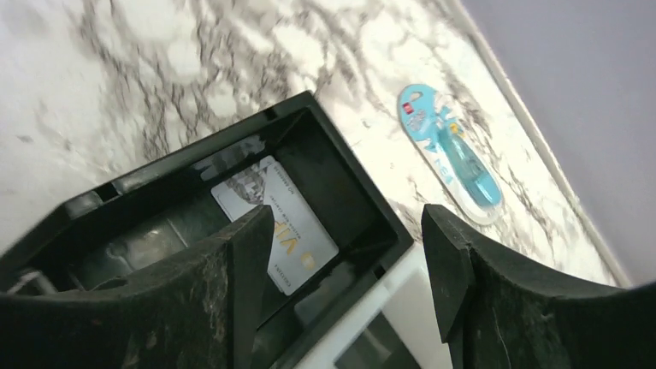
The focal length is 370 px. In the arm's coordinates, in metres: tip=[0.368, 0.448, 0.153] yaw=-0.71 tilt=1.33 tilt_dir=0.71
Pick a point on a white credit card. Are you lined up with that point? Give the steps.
White credit card: pixel (260, 187)
Going straight down, the gripper lands at: (251, 261)
Error right in the picture ~ 0.000 m
Error up in the picture ~ 0.054 m
Picture right, in the arm's axes = (cos(yaw), sin(yaw)) = (cos(-0.71), sin(-0.71)) = (0.758, -0.652)
Picture up, in the arm's axes = (-sin(yaw), cos(yaw)) = (0.652, 0.758)
Move = error right * picture right + error up * picture up = 0.000 * (0.758, -0.652) + 0.054 * (0.652, 0.758) = (0.035, 0.041) m
New position = tip + move = (0.368, 0.448) + (0.035, 0.041) = (0.403, 0.489) m
Length of the move = sqrt(0.035**2 + 0.041**2) = 0.054 m
Lined up (within 0.02 m)? 0.054 >= 0.02, so no
